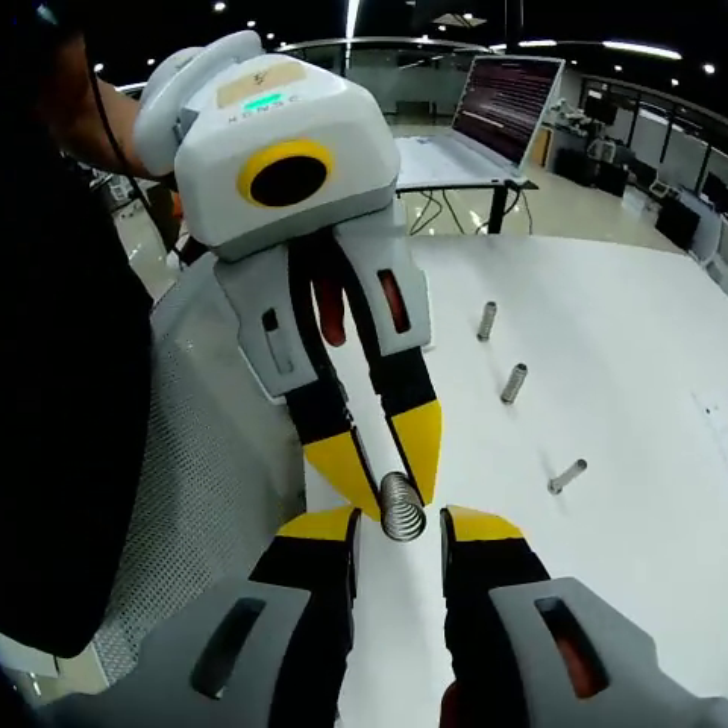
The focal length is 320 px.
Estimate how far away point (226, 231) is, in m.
0.090
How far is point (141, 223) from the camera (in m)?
2.745
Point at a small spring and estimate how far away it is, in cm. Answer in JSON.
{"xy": [402, 511], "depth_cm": 12.0}
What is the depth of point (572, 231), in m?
2.384
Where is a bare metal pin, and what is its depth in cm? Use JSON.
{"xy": [560, 481], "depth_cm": 26.3}
